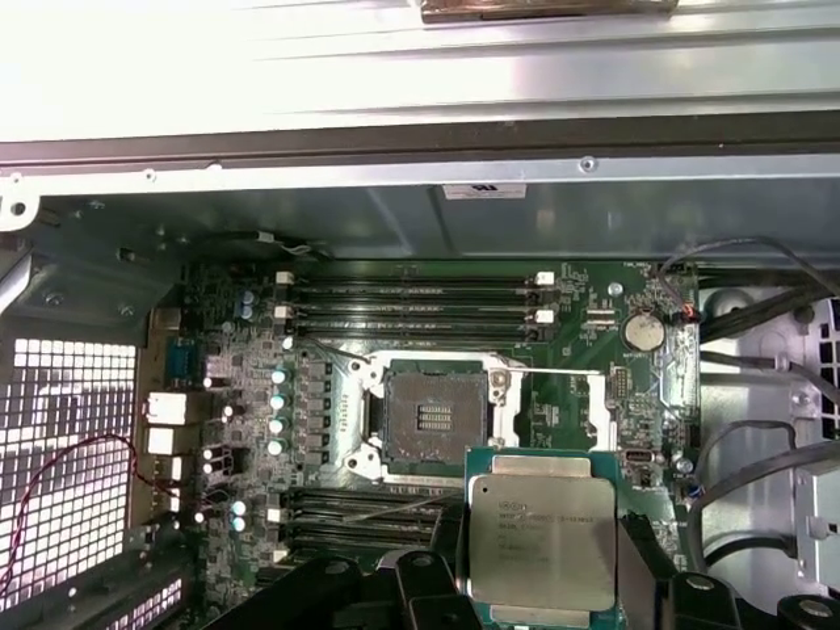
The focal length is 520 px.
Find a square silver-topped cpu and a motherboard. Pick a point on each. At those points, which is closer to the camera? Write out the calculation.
Square silver-topped cpu: at (541, 530), depth ≈ 14.3 cm
Motherboard: at (355, 374), depth ≈ 29.4 cm
Depths: 14.3 < 29.4
Closer to the camera: square silver-topped cpu
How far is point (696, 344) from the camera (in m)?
0.268
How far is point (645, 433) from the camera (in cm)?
26.8
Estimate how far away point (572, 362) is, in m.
0.277
